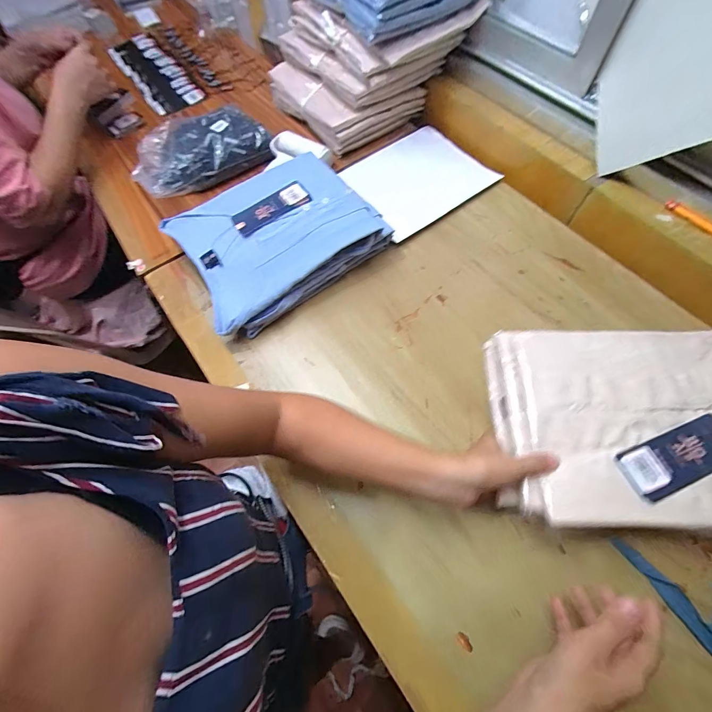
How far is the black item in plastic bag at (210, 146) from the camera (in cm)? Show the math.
Opposite edges: (134, 169), (272, 139)
Actual size ≈ 26.9 cm
Size in the image = √((272 − 134)² + (169 − 139)²) = 141 px
Focal length ≈ 350 px
Distance = focal length × actual size / size in the image = 350 × 26.9 / 141 = 66.8 cm
